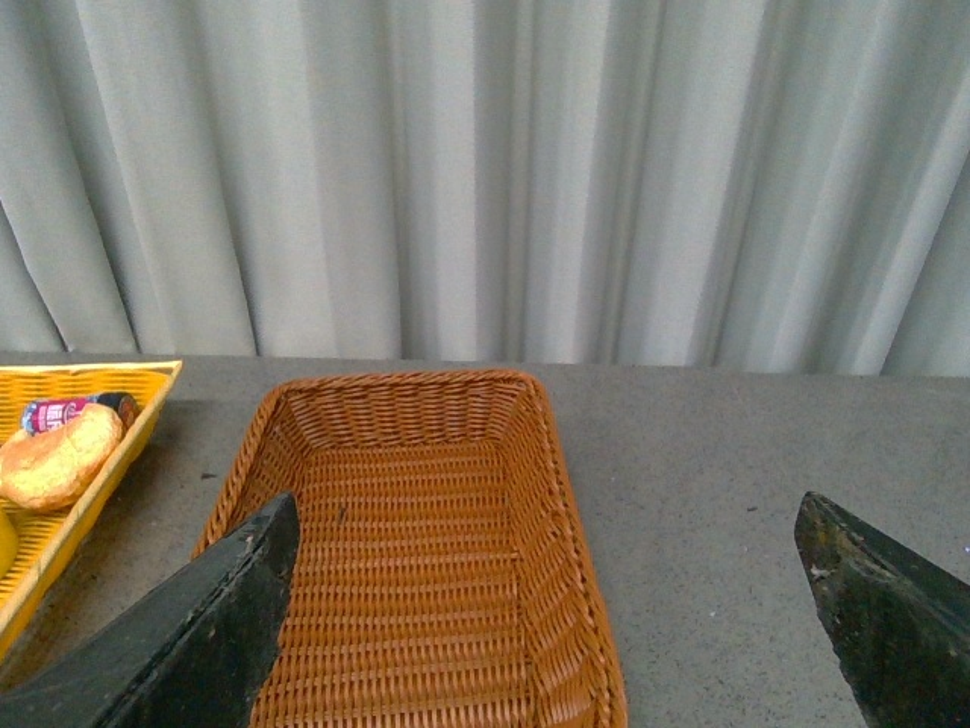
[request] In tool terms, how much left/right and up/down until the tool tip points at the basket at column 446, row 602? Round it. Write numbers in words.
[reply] Three centimetres to the left / twenty-six centimetres down.
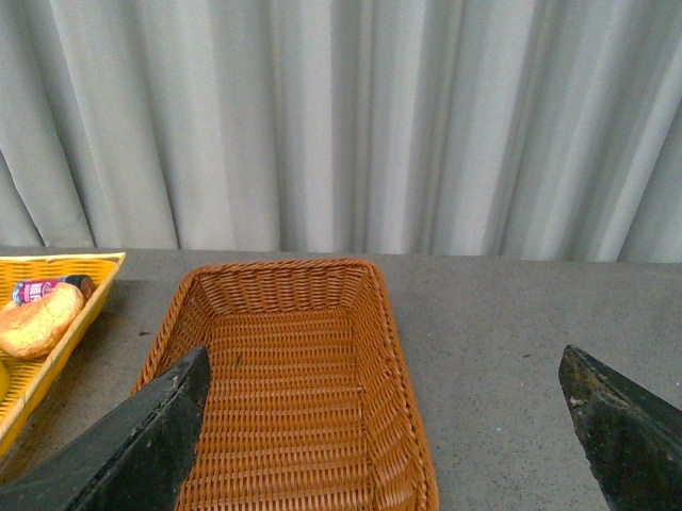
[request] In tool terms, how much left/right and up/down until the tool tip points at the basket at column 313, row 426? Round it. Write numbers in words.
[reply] Three centimetres to the left / twenty-six centimetres down.
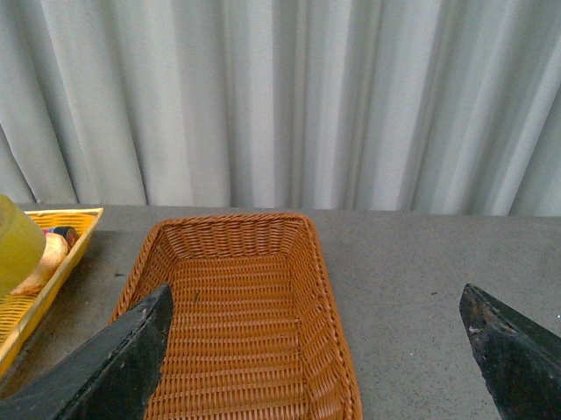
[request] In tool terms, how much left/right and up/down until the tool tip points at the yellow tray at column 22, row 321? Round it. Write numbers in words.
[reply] Twenty-nine centimetres to the left / twenty-two centimetres down.
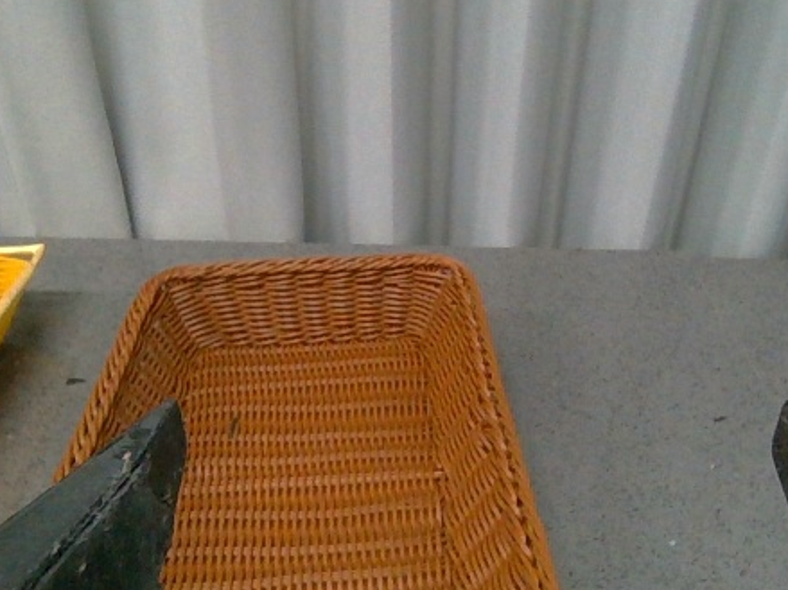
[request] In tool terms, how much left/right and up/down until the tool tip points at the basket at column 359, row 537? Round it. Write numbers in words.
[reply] Three centimetres to the left / twenty-six centimetres down.
